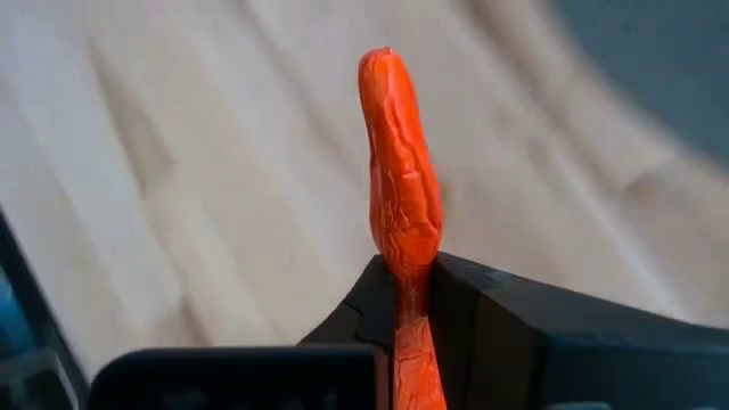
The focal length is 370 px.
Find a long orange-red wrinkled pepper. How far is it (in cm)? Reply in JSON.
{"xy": [399, 171], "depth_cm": 8.9}
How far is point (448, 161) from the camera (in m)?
0.19
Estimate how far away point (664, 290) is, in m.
0.17
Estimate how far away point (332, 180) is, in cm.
20.2
